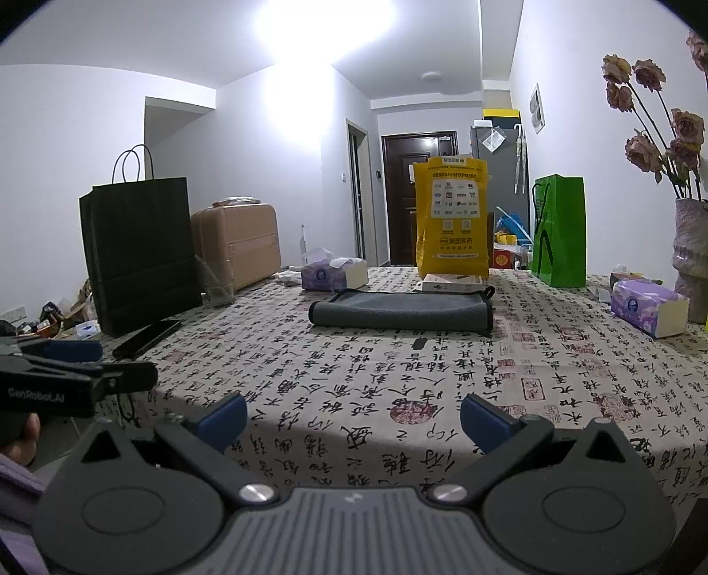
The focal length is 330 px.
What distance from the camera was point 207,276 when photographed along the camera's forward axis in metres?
0.72

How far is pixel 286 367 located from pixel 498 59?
145.22 inches

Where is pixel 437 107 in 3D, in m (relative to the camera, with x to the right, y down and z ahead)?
(1.226, -3.188, 4.081)

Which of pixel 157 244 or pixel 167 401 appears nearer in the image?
pixel 167 401

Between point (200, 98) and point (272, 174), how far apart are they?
139.6 cm

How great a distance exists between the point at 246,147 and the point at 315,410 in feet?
11.77

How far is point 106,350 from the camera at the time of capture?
493mm

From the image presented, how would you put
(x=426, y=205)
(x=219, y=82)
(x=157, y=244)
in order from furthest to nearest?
(x=219, y=82)
(x=426, y=205)
(x=157, y=244)

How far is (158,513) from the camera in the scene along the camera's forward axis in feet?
0.14

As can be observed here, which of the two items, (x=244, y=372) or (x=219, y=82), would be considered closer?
(x=244, y=372)

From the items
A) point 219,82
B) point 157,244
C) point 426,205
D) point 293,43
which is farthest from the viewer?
point 219,82

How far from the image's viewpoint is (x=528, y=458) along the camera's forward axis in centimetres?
6.8

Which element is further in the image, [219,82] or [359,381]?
[219,82]

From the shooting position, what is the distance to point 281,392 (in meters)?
0.34

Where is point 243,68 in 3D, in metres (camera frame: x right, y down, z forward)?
(-1.231, -2.753, 2.662)

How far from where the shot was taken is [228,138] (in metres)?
3.11

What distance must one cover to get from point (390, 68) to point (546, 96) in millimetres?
2327

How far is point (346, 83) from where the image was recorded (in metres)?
3.38

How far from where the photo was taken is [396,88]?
3731mm

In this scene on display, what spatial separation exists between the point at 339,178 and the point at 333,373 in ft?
11.18

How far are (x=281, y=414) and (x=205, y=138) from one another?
4.04m

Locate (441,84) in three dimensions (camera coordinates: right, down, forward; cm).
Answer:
(116.6, -318.2, 350.7)

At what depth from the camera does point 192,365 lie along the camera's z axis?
423mm
